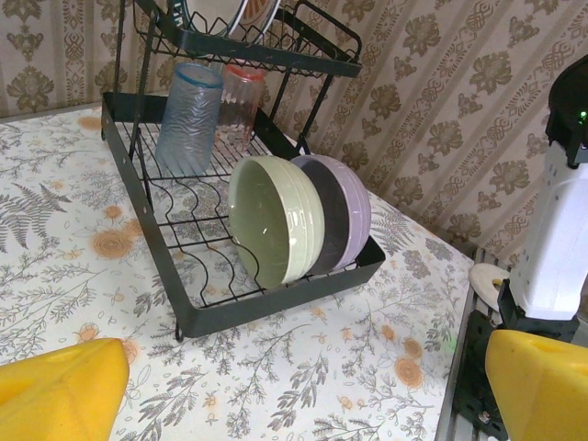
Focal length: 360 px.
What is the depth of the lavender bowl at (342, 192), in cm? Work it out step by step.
True span ≈ 13.2 cm
Edges: (326, 156), (344, 267)
Span in pixels = √((344 − 326)² + (267 − 156)²) = 112 px
Distance from the camera = focal length × true span / span in pixels = 360 × 13.2 / 112 = 42.4 cm
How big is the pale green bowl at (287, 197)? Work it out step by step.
True span ≈ 14.4 cm
Edges: (276, 157), (276, 287)
Span in pixels = 287 − 157 = 130 px
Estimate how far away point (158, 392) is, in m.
0.330
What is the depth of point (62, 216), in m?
0.432
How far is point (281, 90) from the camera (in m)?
0.628
